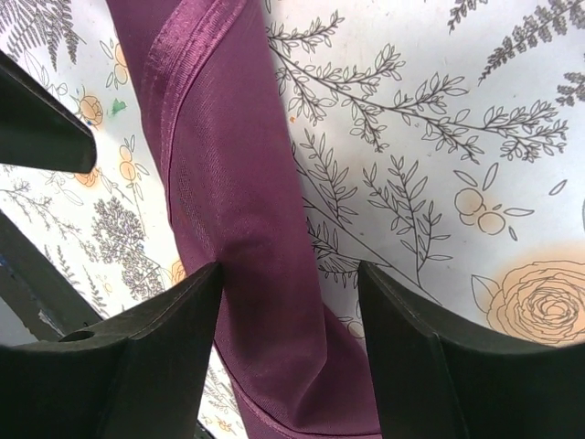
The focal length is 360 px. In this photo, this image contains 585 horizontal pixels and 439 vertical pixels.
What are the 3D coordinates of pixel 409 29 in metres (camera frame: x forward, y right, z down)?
(0.114, 0.037, -0.062)

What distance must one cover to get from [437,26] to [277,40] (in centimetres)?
5.7

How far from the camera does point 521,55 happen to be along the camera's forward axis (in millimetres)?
103

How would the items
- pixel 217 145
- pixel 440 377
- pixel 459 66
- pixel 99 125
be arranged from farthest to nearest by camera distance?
1. pixel 99 125
2. pixel 217 145
3. pixel 459 66
4. pixel 440 377

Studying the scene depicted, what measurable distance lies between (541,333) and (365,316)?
0.204 ft

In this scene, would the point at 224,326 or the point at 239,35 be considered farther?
the point at 224,326

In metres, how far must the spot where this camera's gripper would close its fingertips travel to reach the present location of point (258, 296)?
0.02

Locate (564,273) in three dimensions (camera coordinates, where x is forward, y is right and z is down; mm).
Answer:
(117, 89, 17)

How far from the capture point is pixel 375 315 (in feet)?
0.39

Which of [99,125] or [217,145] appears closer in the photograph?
[217,145]

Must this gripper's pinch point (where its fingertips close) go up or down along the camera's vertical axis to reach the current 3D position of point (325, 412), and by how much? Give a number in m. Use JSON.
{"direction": "down", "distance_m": 0.060}

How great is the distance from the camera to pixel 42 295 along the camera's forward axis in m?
0.32

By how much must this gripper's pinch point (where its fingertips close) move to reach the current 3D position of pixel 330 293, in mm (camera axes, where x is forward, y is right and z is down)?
(16, 19, 13)

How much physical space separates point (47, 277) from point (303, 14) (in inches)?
11.77

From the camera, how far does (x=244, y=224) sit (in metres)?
0.14

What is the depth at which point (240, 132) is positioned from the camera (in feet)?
0.43

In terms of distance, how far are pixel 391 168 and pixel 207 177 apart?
2.70 inches

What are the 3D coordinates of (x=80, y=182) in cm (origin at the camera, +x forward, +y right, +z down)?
(22.9, -13.6, -2.6)

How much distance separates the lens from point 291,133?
14.6 cm

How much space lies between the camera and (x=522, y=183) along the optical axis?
0.11m

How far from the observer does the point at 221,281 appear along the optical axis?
14.5cm

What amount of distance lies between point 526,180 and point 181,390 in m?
0.12

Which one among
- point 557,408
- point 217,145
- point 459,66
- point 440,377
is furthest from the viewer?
point 217,145

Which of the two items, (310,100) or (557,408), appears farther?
(310,100)

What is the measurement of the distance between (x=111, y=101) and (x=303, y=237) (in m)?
0.13

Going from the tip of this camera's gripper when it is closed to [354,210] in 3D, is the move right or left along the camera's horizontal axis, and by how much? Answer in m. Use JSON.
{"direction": "right", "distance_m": 0.026}

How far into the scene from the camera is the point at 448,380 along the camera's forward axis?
6.4 centimetres
